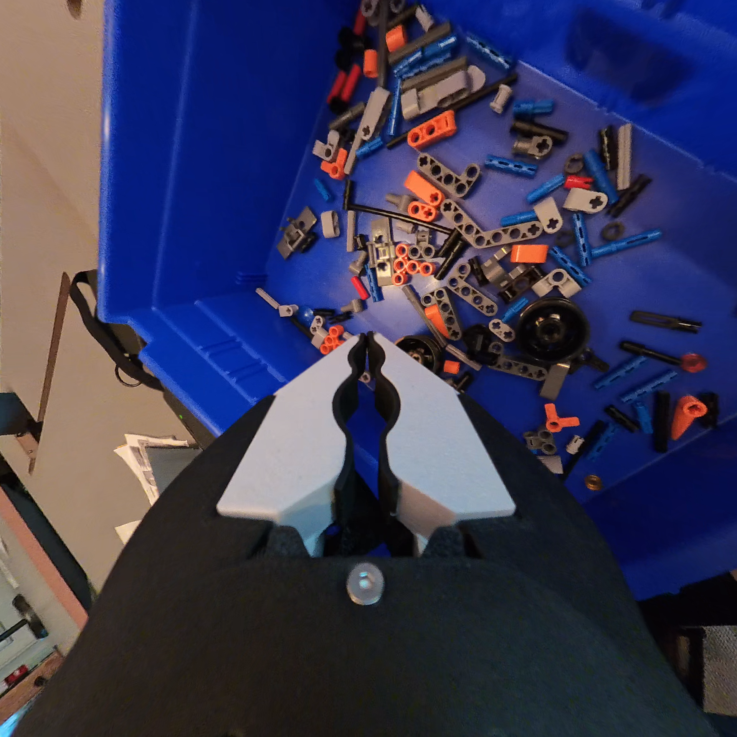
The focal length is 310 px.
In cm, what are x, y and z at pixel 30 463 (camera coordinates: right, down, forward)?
(-97.7, 27.5, 89.5)

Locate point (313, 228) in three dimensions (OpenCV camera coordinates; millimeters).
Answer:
(-37, -94, 206)

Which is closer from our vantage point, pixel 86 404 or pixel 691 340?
pixel 691 340

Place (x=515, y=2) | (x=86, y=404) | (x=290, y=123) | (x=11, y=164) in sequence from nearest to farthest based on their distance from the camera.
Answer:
(x=515, y=2) < (x=290, y=123) < (x=11, y=164) < (x=86, y=404)

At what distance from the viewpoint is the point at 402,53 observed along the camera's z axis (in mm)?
149

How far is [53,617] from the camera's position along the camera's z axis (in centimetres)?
116.4

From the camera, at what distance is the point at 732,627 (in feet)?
0.62

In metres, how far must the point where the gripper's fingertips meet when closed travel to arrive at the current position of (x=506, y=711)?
0.13

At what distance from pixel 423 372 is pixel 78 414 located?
750 mm

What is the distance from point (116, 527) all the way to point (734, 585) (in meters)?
0.97

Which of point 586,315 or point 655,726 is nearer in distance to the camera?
point 655,726

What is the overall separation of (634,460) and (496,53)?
0.675 ft

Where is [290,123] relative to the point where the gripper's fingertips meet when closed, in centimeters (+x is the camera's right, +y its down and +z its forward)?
(-4.3, -12.1, 2.0)

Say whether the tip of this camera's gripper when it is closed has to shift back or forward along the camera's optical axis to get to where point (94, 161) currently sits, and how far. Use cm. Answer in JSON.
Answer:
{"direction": "forward", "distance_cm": 13.9}

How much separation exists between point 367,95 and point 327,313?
12.3 centimetres

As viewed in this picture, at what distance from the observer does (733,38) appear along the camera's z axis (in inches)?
3.06

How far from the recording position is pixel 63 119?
292 millimetres

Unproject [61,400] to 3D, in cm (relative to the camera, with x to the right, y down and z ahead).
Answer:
(-60.0, 6.3, 60.5)

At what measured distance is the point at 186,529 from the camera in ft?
0.20

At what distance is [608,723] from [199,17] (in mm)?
215

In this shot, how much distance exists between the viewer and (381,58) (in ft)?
0.51

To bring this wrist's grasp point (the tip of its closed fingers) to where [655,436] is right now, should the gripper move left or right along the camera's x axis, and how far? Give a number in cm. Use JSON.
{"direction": "right", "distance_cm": 14.1}

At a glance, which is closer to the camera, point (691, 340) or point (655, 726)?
point (655, 726)

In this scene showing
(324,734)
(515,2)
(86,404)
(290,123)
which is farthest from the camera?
(86,404)

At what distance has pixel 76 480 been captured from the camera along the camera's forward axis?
2.388 ft

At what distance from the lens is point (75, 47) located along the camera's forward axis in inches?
10.06

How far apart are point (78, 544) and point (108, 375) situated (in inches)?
33.18
